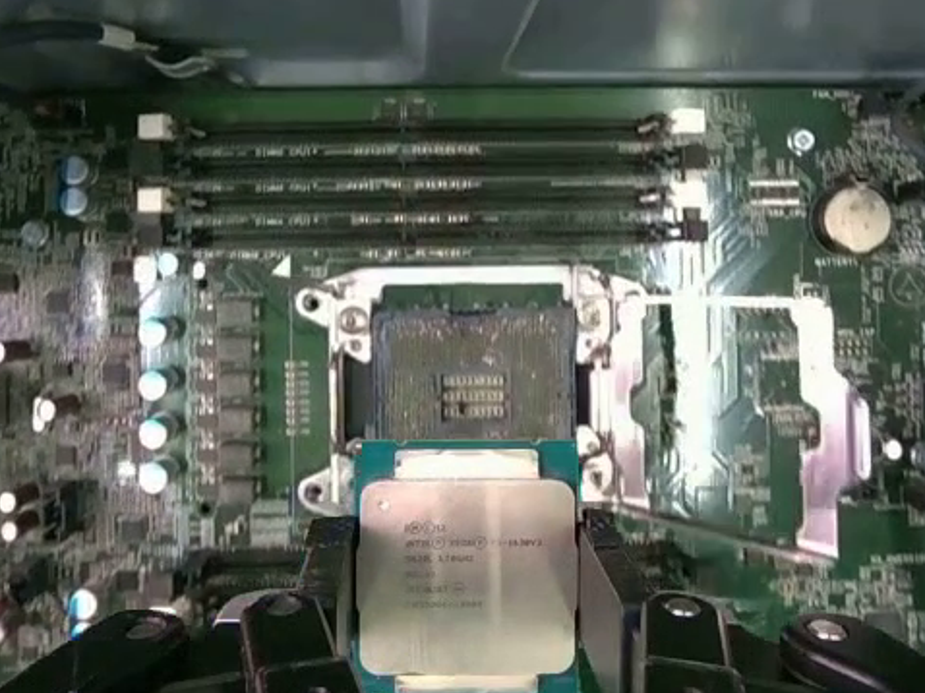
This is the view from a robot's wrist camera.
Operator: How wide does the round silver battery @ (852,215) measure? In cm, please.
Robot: Around 2 centimeters
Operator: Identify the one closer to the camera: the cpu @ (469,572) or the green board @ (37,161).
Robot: The cpu
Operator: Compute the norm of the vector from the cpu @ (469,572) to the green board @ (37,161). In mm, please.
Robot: Around 170 millimeters
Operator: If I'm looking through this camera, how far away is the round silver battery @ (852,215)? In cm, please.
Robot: Around 22 centimeters
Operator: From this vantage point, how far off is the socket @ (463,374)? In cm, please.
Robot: Around 22 centimeters
